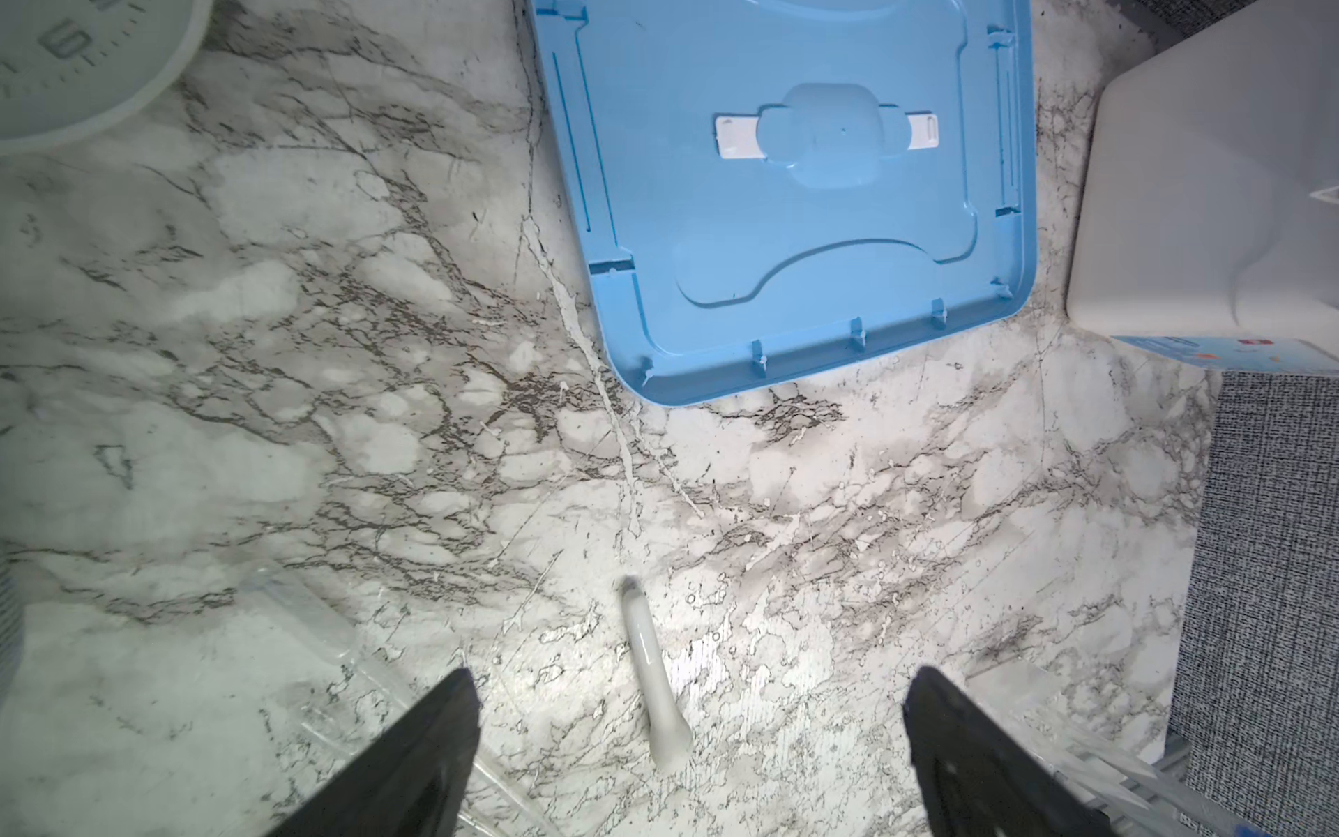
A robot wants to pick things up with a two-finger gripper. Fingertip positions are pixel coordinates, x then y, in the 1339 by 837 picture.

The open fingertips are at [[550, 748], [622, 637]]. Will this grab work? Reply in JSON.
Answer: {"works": false, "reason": "finger_hits_object"}

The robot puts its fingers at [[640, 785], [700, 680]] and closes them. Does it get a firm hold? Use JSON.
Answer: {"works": true}

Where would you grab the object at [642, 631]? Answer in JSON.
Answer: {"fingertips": [[619, 684], [679, 657]]}

